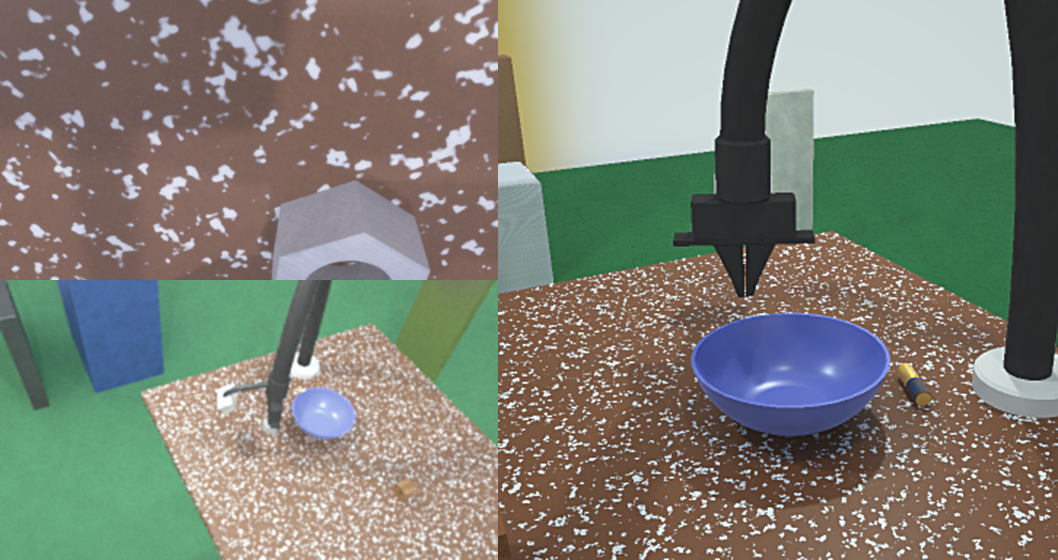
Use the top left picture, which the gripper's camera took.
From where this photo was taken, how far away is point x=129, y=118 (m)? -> 0.133m
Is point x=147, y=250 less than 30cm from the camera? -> yes
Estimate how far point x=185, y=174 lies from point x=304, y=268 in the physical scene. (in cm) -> 4.1cm
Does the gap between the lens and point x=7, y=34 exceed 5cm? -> yes
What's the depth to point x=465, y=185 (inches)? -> 5.4in
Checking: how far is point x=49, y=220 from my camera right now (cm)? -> 15.5cm
